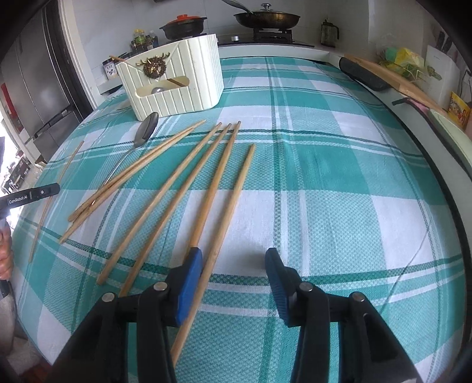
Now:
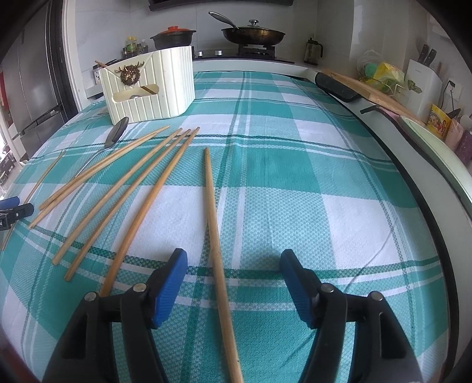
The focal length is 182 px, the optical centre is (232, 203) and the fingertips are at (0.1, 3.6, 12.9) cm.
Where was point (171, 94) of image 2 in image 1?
[203, 86]
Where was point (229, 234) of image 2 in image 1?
[296, 242]
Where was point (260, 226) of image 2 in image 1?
[324, 231]
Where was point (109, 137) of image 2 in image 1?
[138, 134]
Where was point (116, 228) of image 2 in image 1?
[171, 241]
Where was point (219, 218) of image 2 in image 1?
[285, 225]
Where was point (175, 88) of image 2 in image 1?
[206, 79]
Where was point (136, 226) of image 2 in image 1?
[197, 237]
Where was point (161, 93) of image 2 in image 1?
[192, 85]
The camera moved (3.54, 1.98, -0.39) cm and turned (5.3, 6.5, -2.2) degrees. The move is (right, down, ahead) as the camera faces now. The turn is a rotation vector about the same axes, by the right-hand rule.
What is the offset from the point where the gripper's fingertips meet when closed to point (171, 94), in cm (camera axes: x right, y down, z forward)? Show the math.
Match in image 1: (203, 86)
Lens distortion: too large to triangulate
Depth ~ 24.5 cm
Right of the camera ~ -10.0 cm
Down from the camera ~ -17.8 cm
From the fingertips = (right, down, depth) - fingertips = (-10.0, -17.8, 24.5) - (0.1, 3.6, 12.9) = (-10.1, -21.4, 11.6) cm
Between the fingers? no
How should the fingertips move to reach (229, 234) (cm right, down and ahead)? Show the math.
Match in image 1: (296, 242)
Lens distortion: too large to triangulate
Depth ~ 13.5 cm
Right of the camera = (x - centre x) * depth / focal length = (229 - 232) * 13.5 / 182 = -0.2 cm
Down from the camera = (y - centre y) * depth / focal length = (234 - 203) * 13.5 / 182 = 2.3 cm
From the fingertips = (right, down, depth) - fingertips = (-0.2, 2.3, 13.5) - (0.1, 3.6, 12.9) = (-0.3, -1.3, 0.6) cm
Between the fingers? maybe
